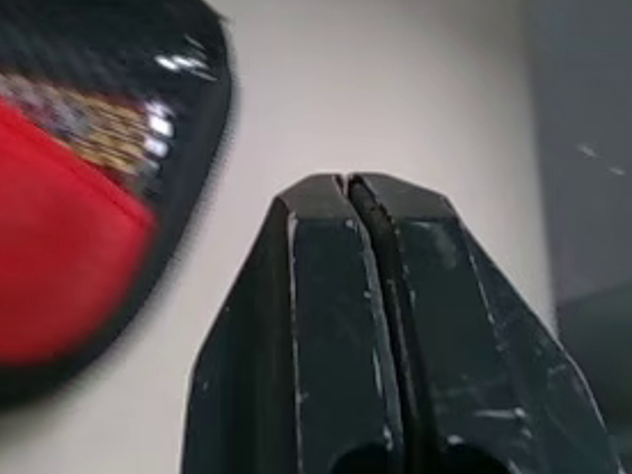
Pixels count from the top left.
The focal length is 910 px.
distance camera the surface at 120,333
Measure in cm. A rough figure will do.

~17 cm.

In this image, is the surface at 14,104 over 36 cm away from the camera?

No.

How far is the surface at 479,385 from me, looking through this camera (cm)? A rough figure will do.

~7 cm.

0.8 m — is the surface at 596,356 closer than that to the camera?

Yes.

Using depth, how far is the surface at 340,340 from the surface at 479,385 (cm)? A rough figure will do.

~1 cm.

